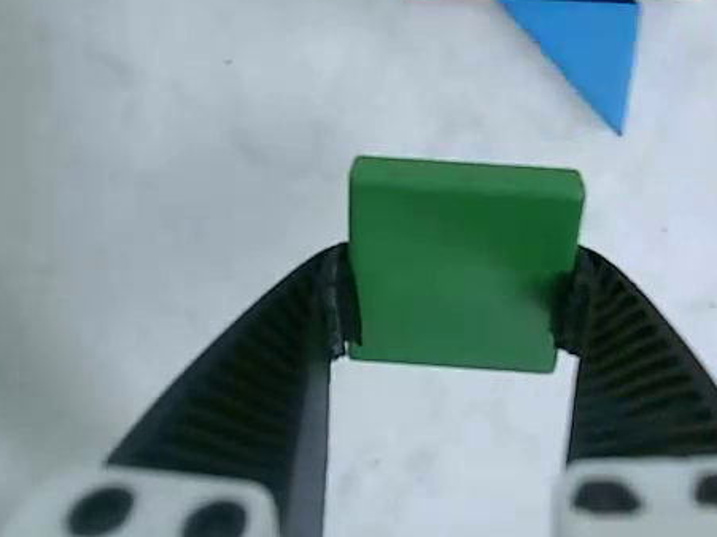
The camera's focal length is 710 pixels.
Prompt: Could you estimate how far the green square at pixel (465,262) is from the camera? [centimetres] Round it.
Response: The green square at pixel (465,262) sits about 12 centimetres away.

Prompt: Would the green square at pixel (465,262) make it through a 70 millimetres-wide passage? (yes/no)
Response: Yes.

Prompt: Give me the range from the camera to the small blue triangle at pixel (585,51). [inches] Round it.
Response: 7 inches.

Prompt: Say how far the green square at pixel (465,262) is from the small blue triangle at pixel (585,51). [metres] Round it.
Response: Roughly 0.07 metres in a straight line.

